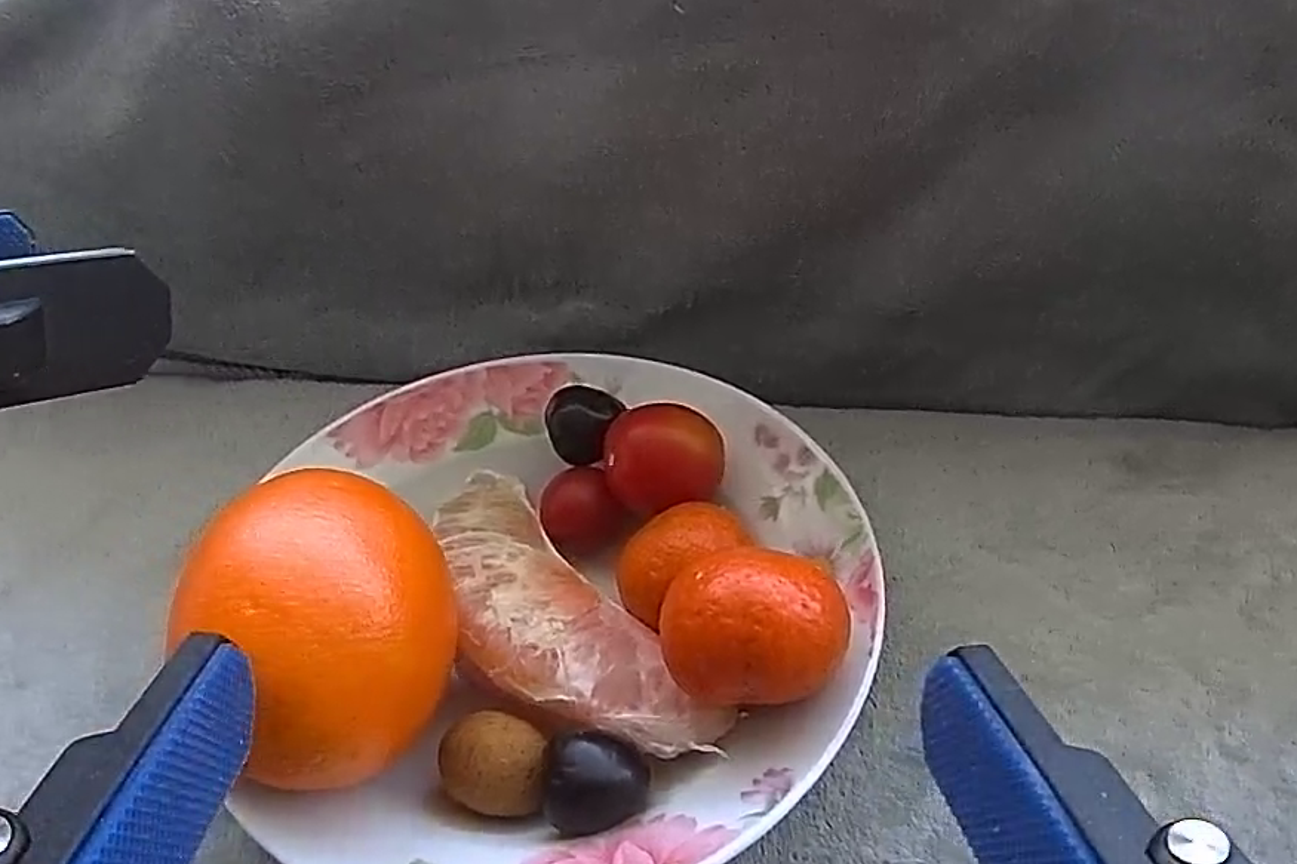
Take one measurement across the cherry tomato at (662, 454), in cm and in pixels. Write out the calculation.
Actual size: about 3.3 cm
Edges: (602, 472), (722, 438)
Apparent size = sqrt((722 - 602)^2 + (472 - 438)^2) = 125 px
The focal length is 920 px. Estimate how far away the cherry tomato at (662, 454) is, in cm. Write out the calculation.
Distance from the camera = focal length * actual size / apparent size = 920 * 3.3 / 125 = 24.3 cm
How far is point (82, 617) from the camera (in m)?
0.26
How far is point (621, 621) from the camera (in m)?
0.22
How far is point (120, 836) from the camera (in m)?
0.07
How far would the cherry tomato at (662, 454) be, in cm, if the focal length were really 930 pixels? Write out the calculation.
Distance from the camera = focal length * actual size / apparent size = 930 * 3.3 / 125 = 24.6 cm
